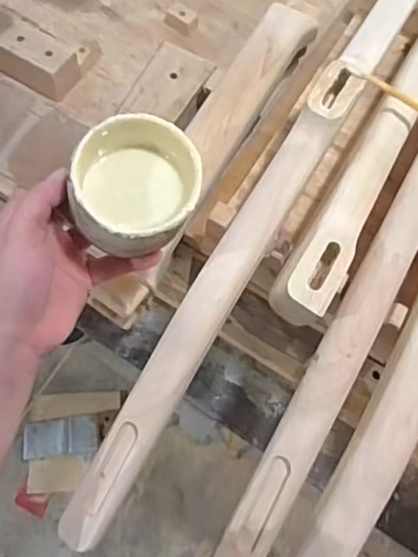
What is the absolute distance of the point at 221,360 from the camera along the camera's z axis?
67.4cm

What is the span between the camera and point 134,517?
1.290 m

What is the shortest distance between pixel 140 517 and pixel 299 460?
3.182ft

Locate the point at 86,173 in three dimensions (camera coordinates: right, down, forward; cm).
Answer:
(-7.9, -6.8, 36.6)

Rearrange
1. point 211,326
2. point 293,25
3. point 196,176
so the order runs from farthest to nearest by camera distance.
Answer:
point 293,25, point 211,326, point 196,176

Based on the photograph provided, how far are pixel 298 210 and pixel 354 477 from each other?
0.230 meters

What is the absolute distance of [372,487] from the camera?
39.0cm

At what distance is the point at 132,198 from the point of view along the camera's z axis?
37.2 centimetres

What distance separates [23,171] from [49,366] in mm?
1060

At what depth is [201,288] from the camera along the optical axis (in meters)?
0.421

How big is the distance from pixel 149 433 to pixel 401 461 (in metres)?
0.164

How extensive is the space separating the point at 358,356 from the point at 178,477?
38.28 inches

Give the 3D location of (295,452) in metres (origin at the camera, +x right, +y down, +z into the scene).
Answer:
(0.058, 0.117, 0.416)

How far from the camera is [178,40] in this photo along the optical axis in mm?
810

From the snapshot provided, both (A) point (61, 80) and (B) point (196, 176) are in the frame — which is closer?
(B) point (196, 176)

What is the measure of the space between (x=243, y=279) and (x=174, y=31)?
0.531 meters

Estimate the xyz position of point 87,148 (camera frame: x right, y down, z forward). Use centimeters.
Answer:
(-7.3, -7.9, 34.3)

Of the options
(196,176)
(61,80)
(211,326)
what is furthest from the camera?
(61,80)

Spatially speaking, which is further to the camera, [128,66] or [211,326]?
[128,66]

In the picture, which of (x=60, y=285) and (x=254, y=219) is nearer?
(x=60, y=285)

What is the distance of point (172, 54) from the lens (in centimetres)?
70.1

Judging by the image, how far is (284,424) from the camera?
0.422 m

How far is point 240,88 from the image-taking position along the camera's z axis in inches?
22.46
